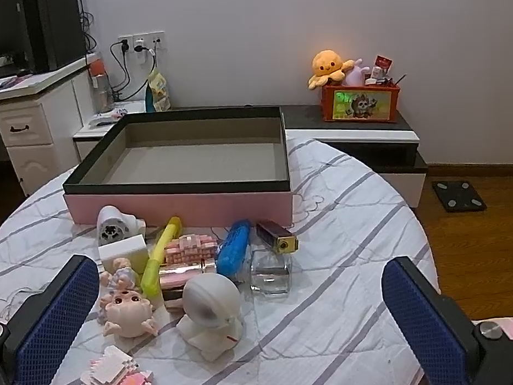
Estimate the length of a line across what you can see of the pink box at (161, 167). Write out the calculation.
Physical size ≈ 29.8 cm
Endpoints: (75, 168), (288, 166)
Size in pixels = sqrt((288 - 75)^2 + (168 - 166)^2) = 213 px
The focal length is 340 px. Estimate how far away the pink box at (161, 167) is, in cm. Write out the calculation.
Depth = focal length * physical size / size in pixels = 340 * 29.8 / 213 = 47.6 cm
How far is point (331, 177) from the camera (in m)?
0.452
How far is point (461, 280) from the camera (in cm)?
102.2
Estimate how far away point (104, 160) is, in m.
0.490
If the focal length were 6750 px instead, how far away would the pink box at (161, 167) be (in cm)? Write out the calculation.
Depth = focal length * physical size / size in pixels = 6750 * 29.8 / 213 = 944.4 cm
